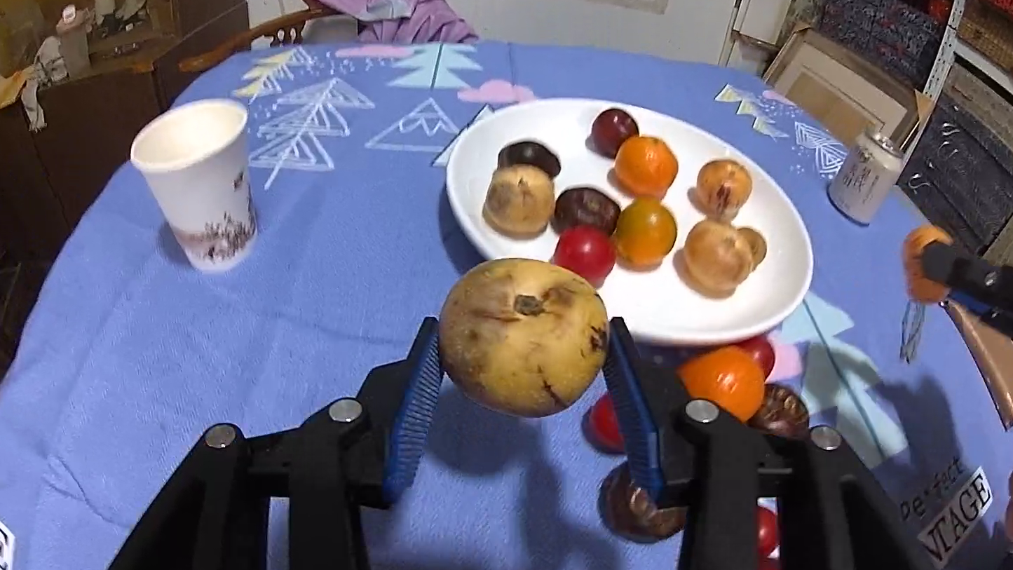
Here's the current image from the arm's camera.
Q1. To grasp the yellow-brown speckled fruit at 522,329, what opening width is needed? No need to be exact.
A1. 45 mm

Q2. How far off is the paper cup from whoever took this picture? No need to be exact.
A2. 166 mm

